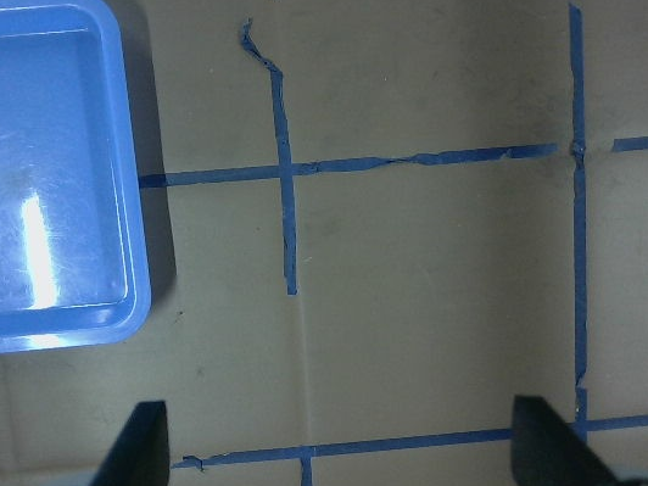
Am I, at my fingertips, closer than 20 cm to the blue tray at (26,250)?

no

